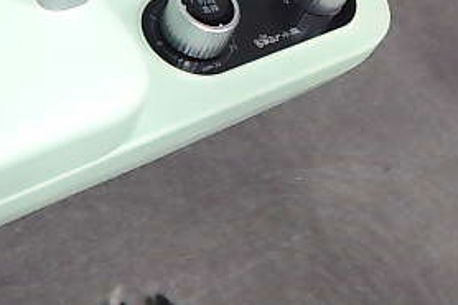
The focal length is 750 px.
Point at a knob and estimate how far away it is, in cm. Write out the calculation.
Location: (201, 14)
Edges: (168, 2), (231, 34)
Span in the image = √((231 − 168)² + (34 − 2)²) = 71 px
Physical span ≈ 3.3 cm
Distance from the camera = focal length × physical span ÷ span in the image = 750 × 3.3 ÷ 71 = 34.9 cm
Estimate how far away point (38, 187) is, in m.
0.293
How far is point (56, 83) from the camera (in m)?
0.280
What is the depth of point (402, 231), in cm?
40.6
